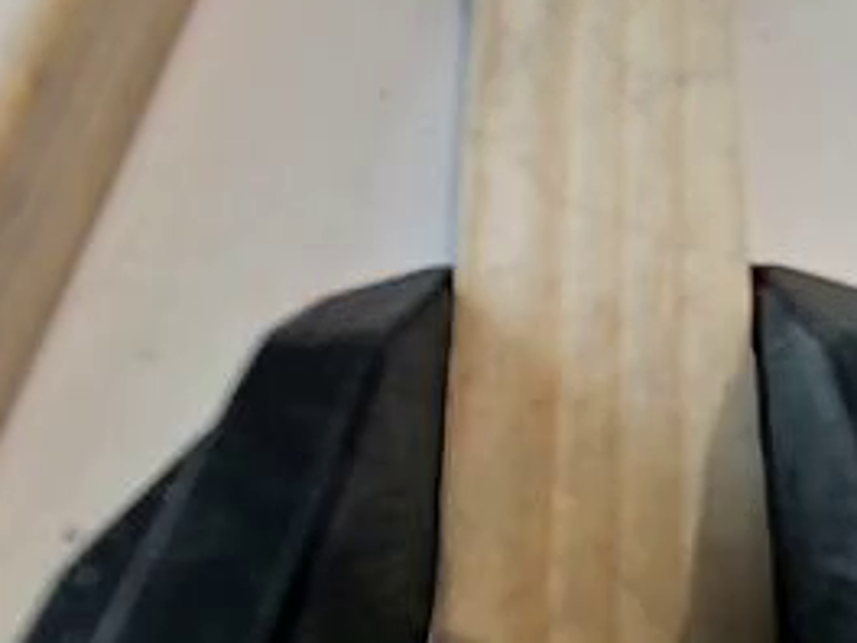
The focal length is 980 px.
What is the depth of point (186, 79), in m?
0.11
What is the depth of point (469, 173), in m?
0.10
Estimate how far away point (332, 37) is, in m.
0.11
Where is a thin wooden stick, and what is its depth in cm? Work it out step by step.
Pixel: (592, 183)
Opposite edges: (449, 388), (754, 388)
Size in pixels = 754 - 449 = 305 px
Real size ≈ 2.7 cm
Depth = focal length × real size / size in pixels = 980 × 2.7 / 305 = 8.7 cm
